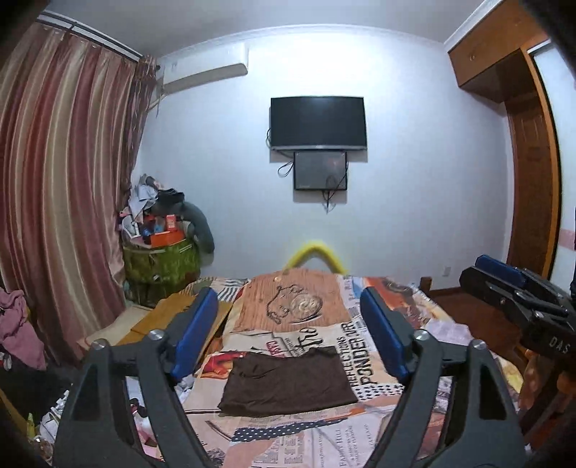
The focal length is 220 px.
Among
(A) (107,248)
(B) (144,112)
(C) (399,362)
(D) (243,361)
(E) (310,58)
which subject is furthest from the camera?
(B) (144,112)

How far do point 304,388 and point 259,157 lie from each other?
1612mm

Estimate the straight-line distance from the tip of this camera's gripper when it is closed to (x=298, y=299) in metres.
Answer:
0.773

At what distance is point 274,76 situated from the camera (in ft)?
4.946

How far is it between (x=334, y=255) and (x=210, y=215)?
42.99 inches

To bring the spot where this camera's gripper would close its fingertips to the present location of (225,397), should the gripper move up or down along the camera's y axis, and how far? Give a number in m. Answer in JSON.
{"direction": "down", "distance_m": 0.290}

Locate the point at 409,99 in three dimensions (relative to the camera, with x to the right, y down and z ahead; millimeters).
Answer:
(1041, -1146, 1424)

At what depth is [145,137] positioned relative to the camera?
1.724 metres

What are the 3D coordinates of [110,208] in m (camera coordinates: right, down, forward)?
(-1.441, -0.200, 1.356)

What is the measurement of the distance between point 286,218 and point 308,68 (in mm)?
1296

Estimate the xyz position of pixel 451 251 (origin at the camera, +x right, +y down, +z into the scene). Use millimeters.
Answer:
(1542, 172, 1665)

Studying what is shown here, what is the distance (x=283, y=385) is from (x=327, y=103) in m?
1.723

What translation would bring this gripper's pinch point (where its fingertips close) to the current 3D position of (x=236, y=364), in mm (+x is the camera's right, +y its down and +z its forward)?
(-123, 279, 318)

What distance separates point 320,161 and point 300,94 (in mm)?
603

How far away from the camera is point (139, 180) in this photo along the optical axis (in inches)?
66.92

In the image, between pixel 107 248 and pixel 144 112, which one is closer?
pixel 107 248

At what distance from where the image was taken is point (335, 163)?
154.7cm

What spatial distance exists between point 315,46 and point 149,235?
6.832 ft

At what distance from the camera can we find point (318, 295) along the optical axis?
884mm

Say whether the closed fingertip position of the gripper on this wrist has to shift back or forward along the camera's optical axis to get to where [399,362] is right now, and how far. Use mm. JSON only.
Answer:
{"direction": "back", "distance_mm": 57}

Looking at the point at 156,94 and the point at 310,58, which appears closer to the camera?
the point at 310,58

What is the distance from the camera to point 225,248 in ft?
6.035

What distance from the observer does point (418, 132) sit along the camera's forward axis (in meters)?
1.484

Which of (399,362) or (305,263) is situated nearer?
(399,362)

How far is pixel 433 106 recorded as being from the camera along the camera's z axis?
1.404 m

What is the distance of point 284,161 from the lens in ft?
5.451

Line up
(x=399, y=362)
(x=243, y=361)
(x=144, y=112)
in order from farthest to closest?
(x=144, y=112) → (x=243, y=361) → (x=399, y=362)
